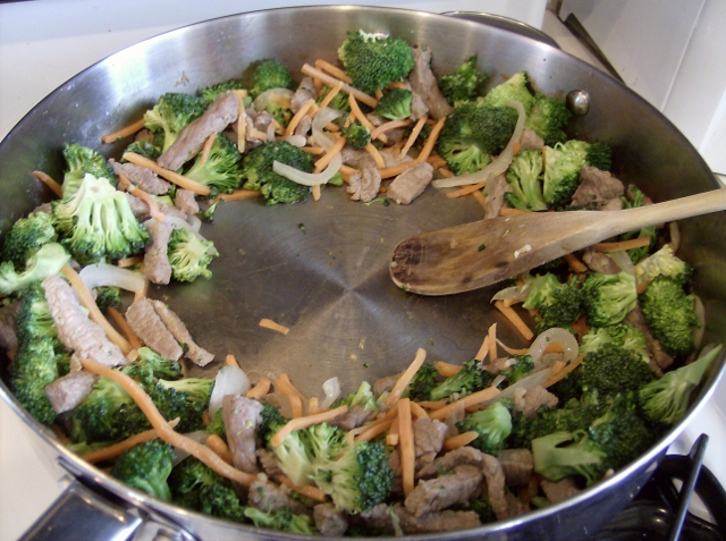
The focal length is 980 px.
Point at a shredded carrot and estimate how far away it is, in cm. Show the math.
Position in the image: (165, 424)
Edges: (81, 361), (248, 485)
Apparent size = √((248 - 81)² + (485 - 361)²) = 208 px
True size ≈ 7.7 cm
Distance from the camera = focal length × true size / apparent size = 980 × 7.7 / 208 = 36.3 cm
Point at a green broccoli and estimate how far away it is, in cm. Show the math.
Position in the image: (98, 222)
Edges: (62, 199), (140, 251)
Apparent size = √((140 - 62)² + (251 - 199)²) = 94 px
True size ≈ 4.1 cm
Distance from the camera = focal length × true size / apparent size = 980 × 4.1 / 94 = 42.7 cm
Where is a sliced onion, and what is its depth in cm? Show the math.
Position in the image: (496, 162)
Edges: (436, 187), (525, 119)
Apparent size = √((525 - 436)² + (187 - 119)²) = 112 px
True size ≈ 5.6 cm
Distance from the camera = focal length × true size / apparent size = 980 × 5.6 / 112 = 49.0 cm
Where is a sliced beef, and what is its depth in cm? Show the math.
Position in the image: (78, 326)
Edges: (43, 280), (111, 365)
Apparent size = √((111 - 43)² + (365 - 280)²) = 109 px
True size ≈ 4.4 cm
Distance from the camera = focal length × true size / apparent size = 980 × 4.4 / 109 = 39.6 cm
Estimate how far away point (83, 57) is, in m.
0.497
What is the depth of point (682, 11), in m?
0.485
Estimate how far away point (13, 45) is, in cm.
48.5
